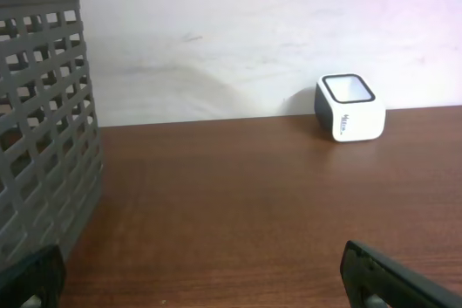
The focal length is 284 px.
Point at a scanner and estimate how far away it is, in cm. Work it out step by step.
Position in the image: (349, 107)
Opposite edges: (314, 110), (383, 105)
Size in the image = √((383 - 314)² + (110 - 105)²) = 69 px
Real size ≈ 11.8 cm
Depth = focal length × real size / size in the image = 284 × 11.8 / 69 = 48.6 cm
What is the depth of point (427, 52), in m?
0.553
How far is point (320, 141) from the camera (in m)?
0.510
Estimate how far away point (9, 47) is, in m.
0.203
